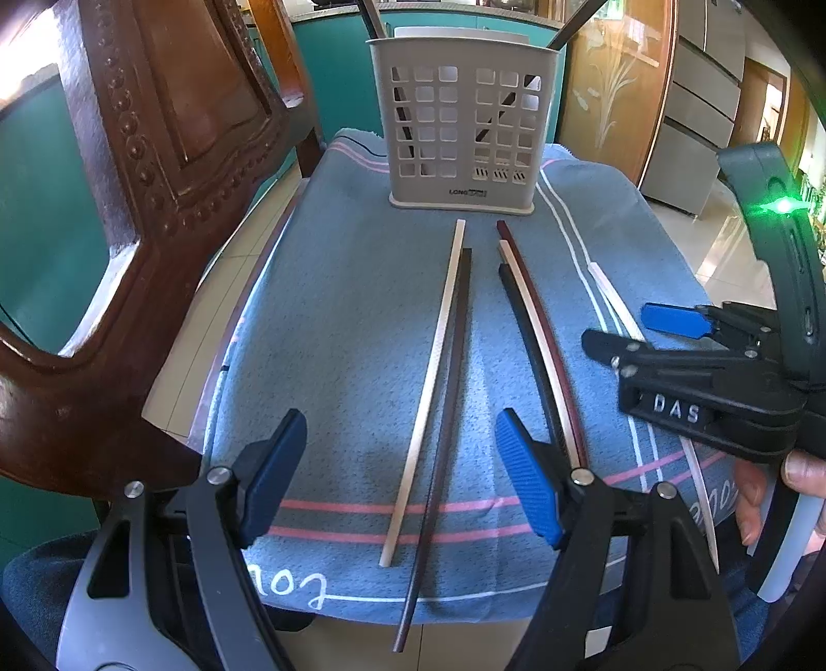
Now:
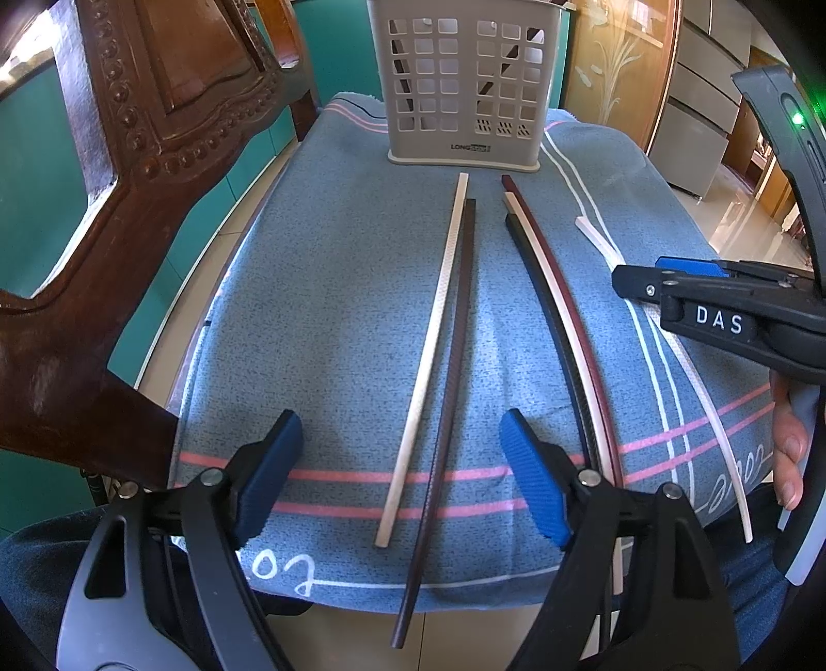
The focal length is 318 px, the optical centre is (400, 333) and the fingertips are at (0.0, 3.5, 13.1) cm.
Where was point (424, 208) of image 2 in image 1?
[422, 259]
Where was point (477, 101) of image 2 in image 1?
[475, 148]
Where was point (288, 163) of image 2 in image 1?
[293, 207]
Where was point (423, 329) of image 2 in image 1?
[421, 378]
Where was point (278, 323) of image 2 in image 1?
[290, 372]
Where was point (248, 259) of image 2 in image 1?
[261, 310]
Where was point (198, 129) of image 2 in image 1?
[211, 182]
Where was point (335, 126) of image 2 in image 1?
[339, 168]
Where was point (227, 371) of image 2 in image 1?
[247, 416]
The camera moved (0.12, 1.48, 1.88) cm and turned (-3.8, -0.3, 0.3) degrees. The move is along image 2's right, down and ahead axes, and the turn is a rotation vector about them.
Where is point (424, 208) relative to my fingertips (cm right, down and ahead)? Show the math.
Same point in image 1: (422, 259)
Lens distortion: too large to triangulate
Depth ~ 20.3 cm
Right of the camera ~ 1.7 cm
Down from the camera ~ -8.4 cm
Offset = (right, down, depth) - fingertips = (1.7, -8.4, 20.3) - (0.0, 3.5, 13.1) = (1.7, -11.9, 7.2) cm
Between the fingers? no
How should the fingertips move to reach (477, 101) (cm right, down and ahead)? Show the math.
Same point in image 1: (475, 148)
Lens distortion: too large to triangulate
Depth ~ 19.2 cm
Right of the camera ~ 6.0 cm
Down from the camera ~ -17.9 cm
Offset = (right, down, depth) - fingertips = (6.0, -17.9, 19.2) - (0.0, 3.5, 13.1) = (6.0, -21.4, 6.1) cm
Between the fingers? no
